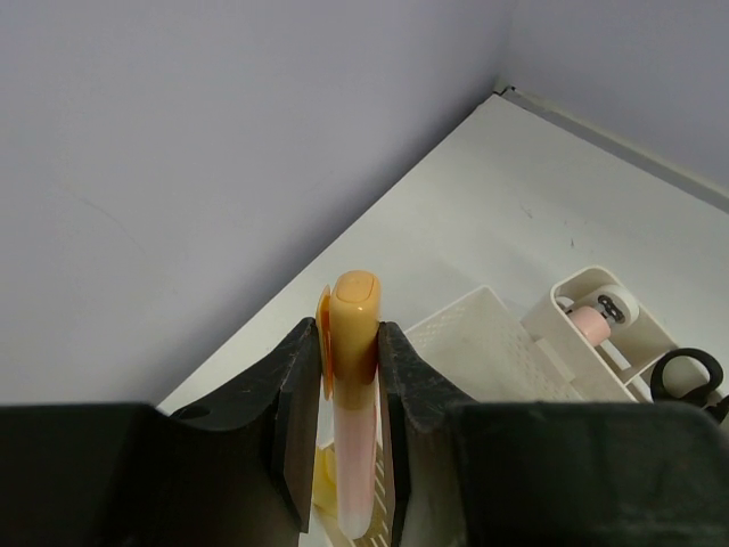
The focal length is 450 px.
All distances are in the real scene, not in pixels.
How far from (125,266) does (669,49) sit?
0.52 metres

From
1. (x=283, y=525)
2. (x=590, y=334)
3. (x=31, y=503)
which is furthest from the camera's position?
(x=590, y=334)

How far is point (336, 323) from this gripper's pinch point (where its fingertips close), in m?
0.02

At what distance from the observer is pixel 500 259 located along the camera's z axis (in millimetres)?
434

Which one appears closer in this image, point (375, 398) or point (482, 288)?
point (375, 398)

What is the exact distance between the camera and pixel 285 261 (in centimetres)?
44.6

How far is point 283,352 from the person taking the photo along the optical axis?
11.1 cm

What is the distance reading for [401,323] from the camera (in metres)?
0.40

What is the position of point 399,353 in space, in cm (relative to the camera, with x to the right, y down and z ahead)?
(0.8, 1.8, 10.9)

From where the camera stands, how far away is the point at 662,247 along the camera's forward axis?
438 millimetres

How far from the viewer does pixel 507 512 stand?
0.096ft

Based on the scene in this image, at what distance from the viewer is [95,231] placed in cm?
26.7

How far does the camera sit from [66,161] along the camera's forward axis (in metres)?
0.23

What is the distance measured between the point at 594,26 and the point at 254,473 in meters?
0.56

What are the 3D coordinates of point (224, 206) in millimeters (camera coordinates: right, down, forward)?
(-109, -56, 340)

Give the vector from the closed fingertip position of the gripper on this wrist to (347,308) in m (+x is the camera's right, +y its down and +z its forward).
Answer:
(0.000, -0.008, -0.024)

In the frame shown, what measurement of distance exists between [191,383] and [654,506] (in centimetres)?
39.8

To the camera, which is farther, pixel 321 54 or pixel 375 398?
pixel 321 54

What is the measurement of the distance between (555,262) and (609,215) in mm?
89

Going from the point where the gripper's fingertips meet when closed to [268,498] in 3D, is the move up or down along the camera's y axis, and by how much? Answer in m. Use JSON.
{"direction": "down", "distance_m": 0.020}

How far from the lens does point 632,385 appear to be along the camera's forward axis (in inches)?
9.48

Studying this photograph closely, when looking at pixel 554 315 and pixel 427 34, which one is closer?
pixel 554 315

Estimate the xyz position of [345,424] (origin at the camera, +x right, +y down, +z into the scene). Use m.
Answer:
(-0.008, 0.050, 0.153)

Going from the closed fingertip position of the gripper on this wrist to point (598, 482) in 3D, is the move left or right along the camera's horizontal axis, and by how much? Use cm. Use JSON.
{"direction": "right", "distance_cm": 2.2}

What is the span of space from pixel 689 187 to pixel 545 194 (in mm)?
163

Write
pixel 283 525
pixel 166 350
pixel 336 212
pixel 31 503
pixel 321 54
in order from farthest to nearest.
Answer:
pixel 336 212 > pixel 166 350 > pixel 321 54 > pixel 283 525 > pixel 31 503

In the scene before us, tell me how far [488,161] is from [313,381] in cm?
43.3
